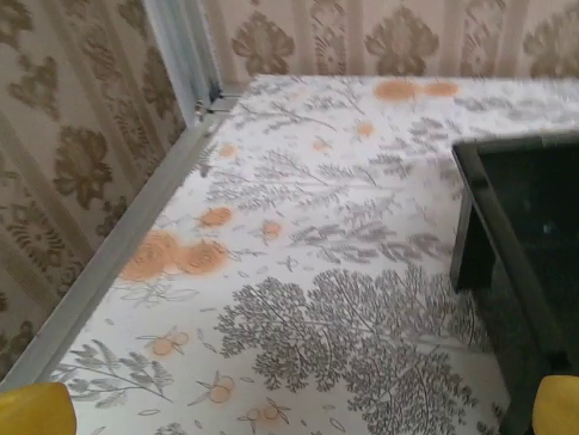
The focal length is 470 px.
- measured depth of the spot at [133, 78]: 438 mm
- the spot at [429, 285] range from camera: 271 mm
- depth to the spot at [19, 311]: 336 mm
- distance camera to the spot at [401, 227]: 306 mm
- depth of the spot at [41, 267]: 352 mm
